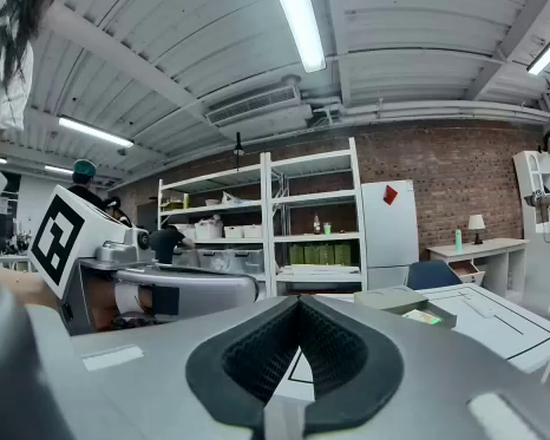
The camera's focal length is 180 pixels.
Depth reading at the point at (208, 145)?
Close to 3.1 m.
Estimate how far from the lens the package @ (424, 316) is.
Depth: 0.4 m.
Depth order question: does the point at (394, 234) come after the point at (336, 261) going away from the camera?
No
